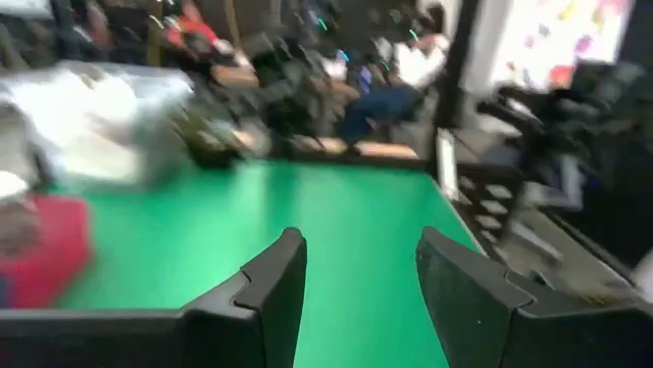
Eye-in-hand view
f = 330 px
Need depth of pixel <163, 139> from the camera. About 611 millimetres.
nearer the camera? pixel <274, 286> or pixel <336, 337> Pixel <274, 286>.
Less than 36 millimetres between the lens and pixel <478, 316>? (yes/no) No.
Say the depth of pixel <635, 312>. About 37 millimetres.
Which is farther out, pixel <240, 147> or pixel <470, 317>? Pixel <240, 147>.
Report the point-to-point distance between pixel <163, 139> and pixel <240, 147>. About 142 millimetres.
